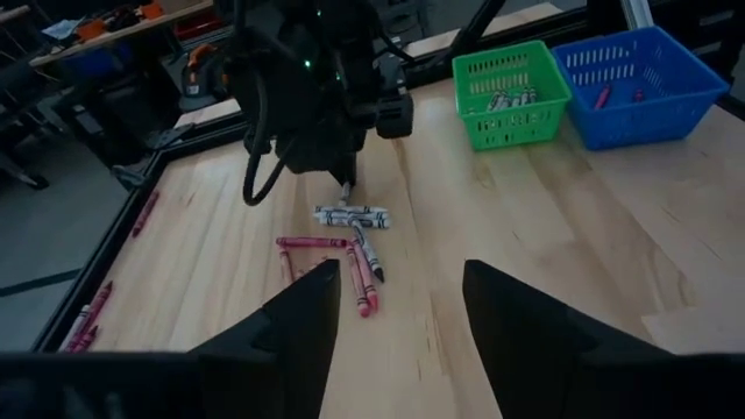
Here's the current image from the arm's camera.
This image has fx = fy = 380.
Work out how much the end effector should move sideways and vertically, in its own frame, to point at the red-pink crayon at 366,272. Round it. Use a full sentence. The alignment correction needed for the red-pink crayon at 366,272 in the gripper's frame is 2 centimeters left and 12 centimeters down.
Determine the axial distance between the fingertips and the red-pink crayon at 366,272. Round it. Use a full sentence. The remaining forward travel before the fingers are even with the red-pink crayon at 366,272 is 21 centimeters.
